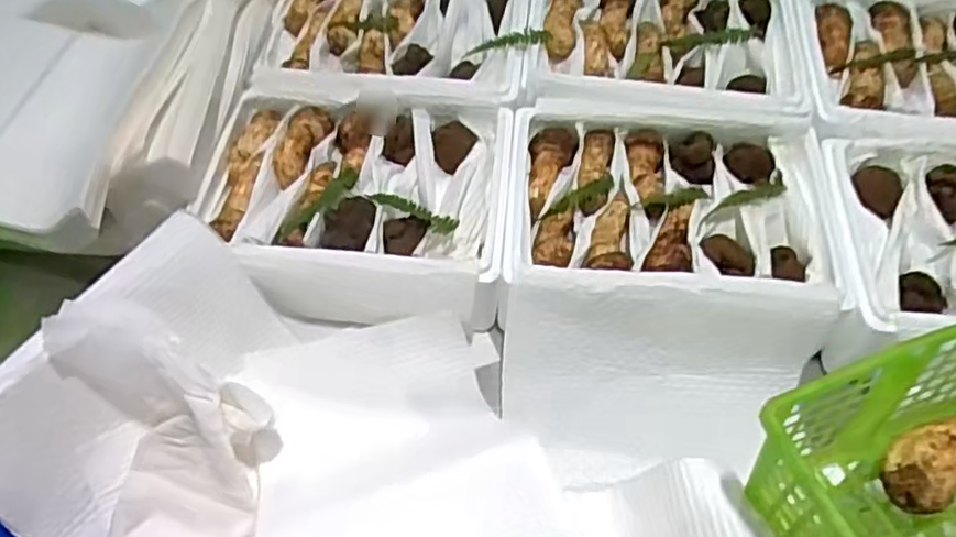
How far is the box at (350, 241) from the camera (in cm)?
71.5
